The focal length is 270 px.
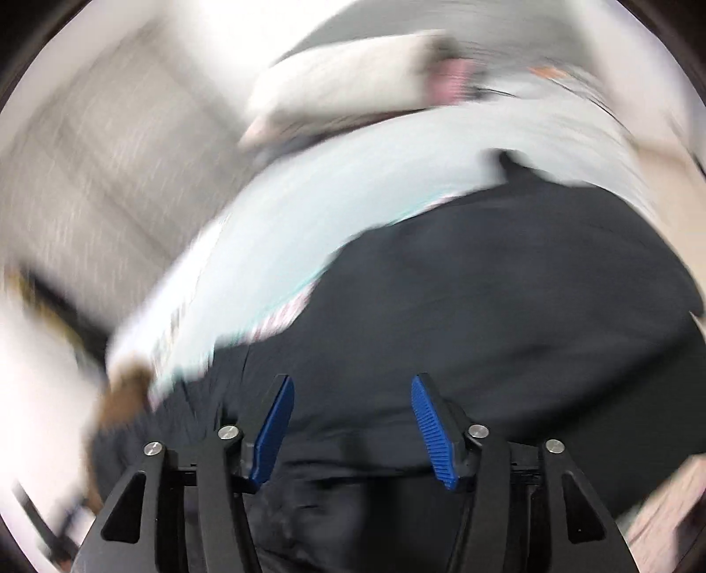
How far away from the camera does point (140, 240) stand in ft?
6.607

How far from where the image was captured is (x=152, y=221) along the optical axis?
6.810 feet

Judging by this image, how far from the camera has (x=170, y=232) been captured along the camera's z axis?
2232 millimetres

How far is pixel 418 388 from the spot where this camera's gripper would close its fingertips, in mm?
34

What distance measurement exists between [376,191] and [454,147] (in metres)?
0.210

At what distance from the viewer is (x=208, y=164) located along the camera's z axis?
7.828ft

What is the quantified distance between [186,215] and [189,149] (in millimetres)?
772

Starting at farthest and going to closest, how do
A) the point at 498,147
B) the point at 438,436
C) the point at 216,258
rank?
the point at 216,258, the point at 498,147, the point at 438,436

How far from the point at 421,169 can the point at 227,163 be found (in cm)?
293.8

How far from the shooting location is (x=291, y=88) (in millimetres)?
1086

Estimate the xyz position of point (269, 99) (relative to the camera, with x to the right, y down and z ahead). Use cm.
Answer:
(-47.5, -124.1, 117.2)

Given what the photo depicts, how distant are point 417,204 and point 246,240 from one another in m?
0.627

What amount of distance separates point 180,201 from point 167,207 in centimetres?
16.3

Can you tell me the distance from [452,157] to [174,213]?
9.088 feet

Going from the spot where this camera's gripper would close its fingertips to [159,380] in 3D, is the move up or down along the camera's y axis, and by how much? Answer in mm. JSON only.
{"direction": "down", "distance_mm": 158}

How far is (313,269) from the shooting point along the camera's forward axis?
495 millimetres

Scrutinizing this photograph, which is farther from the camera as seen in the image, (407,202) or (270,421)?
(407,202)

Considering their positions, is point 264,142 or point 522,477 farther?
point 264,142

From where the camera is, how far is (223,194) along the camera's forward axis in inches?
101.68

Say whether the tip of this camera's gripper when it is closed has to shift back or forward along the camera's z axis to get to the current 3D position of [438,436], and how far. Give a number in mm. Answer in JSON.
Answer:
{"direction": "back", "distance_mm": 50}

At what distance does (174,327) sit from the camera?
0.783 m

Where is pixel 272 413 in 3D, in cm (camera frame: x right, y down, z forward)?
(-2.7, 3.5, 8.7)

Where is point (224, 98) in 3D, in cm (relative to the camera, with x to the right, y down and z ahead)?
(-151.2, -255.7, 223.2)

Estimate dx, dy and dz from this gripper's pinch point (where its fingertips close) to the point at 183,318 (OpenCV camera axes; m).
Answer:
(-0.552, -0.020, 0.645)

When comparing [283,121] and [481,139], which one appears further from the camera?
[283,121]

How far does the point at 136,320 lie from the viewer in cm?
127.4

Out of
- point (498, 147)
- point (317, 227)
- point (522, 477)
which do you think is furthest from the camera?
point (317, 227)
